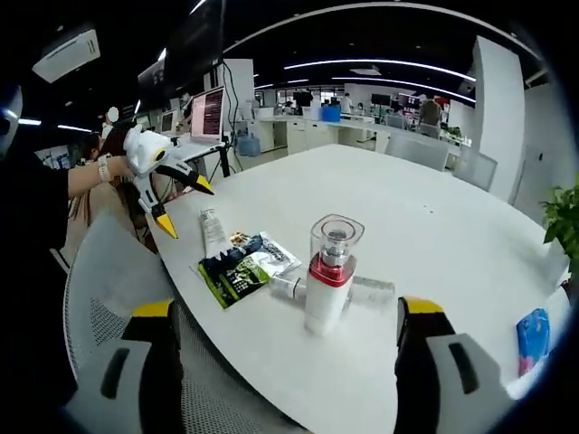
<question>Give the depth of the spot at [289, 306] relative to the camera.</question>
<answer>25.9 cm</answer>
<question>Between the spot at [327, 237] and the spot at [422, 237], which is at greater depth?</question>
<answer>The spot at [422, 237]</answer>
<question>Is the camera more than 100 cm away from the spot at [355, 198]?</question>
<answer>No</answer>
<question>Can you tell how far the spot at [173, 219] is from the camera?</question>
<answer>47.8 cm</answer>
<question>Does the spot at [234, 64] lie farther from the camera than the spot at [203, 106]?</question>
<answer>Yes</answer>
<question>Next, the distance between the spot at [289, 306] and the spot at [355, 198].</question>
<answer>38.2 cm</answer>
